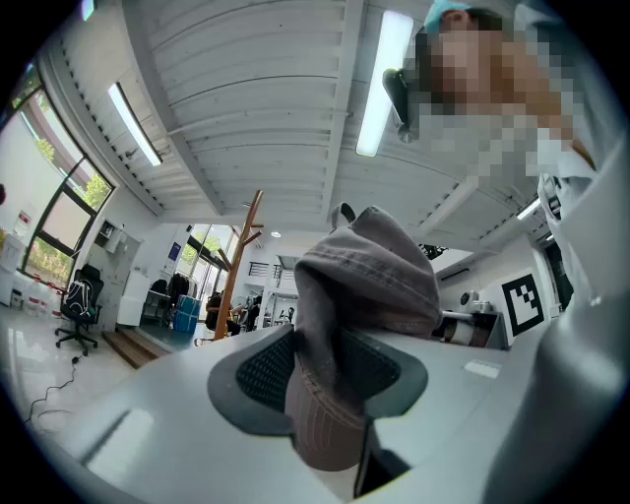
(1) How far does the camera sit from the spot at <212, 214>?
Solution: 249 cm
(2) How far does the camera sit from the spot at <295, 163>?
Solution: 174 cm
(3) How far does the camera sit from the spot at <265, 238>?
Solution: 740 cm
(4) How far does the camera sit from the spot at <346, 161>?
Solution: 167 cm
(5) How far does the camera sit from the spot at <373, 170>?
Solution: 173 cm
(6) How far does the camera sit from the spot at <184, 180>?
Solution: 192 cm
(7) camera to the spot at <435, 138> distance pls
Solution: 115 cm
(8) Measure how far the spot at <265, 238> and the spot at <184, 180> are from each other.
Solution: 553 cm
